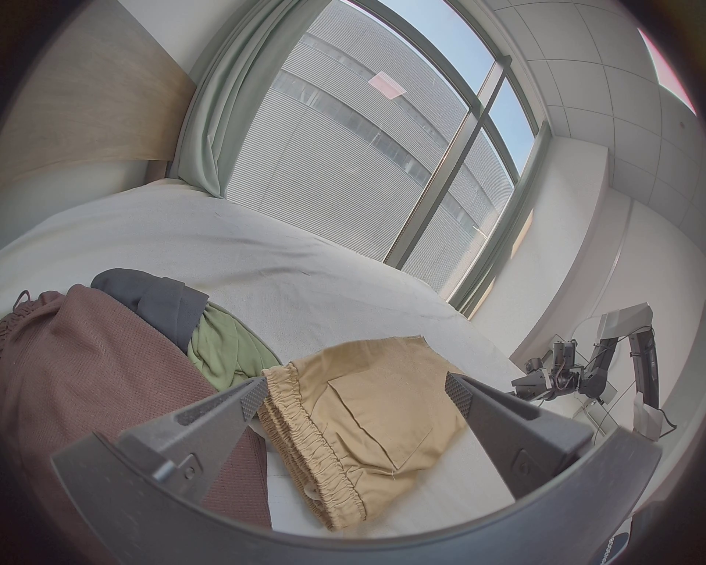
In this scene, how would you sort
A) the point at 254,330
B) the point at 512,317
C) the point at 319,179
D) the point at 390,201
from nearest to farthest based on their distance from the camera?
the point at 254,330 < the point at 319,179 < the point at 390,201 < the point at 512,317

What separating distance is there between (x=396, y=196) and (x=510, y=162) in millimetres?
1413

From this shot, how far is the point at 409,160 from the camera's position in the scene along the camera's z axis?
1169 millimetres

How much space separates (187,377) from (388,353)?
320 millimetres

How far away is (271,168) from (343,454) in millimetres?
1181

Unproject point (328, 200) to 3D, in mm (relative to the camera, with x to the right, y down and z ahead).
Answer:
(-153, -518, 1120)

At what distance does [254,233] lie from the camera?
59.7 cm

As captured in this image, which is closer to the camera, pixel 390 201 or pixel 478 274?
pixel 390 201

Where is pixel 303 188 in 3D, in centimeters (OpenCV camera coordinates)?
(-28.9, -55.9, 102.3)

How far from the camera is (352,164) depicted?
1.05 meters

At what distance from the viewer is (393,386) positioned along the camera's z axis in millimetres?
261

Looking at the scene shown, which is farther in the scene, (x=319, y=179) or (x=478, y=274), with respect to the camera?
(x=478, y=274)

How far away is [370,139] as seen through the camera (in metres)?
1.01

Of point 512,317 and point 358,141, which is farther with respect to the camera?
point 512,317

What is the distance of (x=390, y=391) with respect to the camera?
0.802 feet

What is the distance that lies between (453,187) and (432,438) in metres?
1.67

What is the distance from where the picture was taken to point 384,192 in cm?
123.2

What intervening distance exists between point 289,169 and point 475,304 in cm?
213.4

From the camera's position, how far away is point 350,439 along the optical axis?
0.491 ft

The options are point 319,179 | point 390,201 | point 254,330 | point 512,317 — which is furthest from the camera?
point 512,317

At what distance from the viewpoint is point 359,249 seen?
1403mm

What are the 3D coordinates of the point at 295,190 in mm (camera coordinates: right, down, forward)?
(-333, -543, 1011)

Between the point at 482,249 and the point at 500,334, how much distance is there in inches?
35.53
